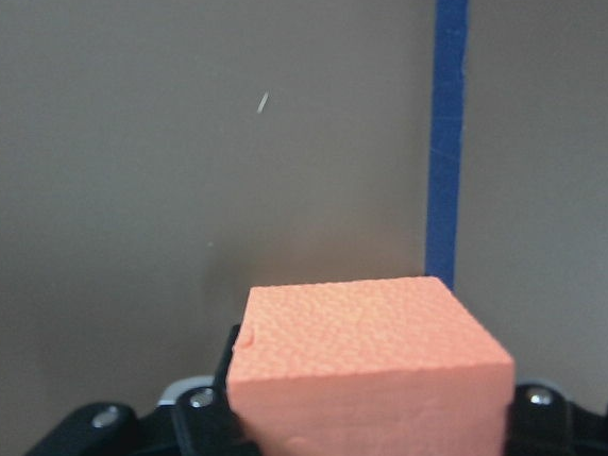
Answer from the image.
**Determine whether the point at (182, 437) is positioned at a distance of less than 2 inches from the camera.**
Nope.

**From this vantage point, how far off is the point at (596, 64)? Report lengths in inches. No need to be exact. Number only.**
6

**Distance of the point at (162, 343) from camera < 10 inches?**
Yep.

